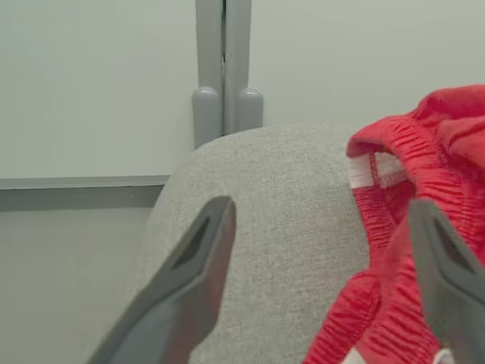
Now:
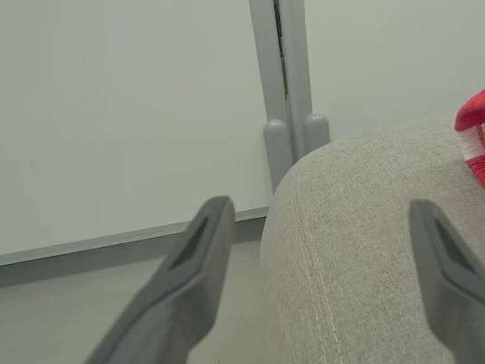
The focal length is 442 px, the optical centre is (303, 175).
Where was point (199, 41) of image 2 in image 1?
out of view
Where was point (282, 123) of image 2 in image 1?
[213, 92]
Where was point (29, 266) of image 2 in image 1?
out of view
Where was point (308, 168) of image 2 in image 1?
[204, 158]
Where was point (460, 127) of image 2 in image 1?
[351, 153]
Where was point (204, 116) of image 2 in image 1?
[130, 70]
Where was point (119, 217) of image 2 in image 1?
[24, 161]
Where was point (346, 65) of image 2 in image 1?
[290, 43]
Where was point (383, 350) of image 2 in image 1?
out of view
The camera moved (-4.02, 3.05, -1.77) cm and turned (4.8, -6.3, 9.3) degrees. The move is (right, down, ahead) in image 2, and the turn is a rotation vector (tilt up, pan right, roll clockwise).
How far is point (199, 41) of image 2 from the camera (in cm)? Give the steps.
Match in image 1: out of view, so can't triangulate
Depth by eye ≈ 62.6 cm
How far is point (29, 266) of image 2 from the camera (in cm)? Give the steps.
Match in image 1: out of view, so can't triangulate
Depth by eye ≈ 81.2 cm
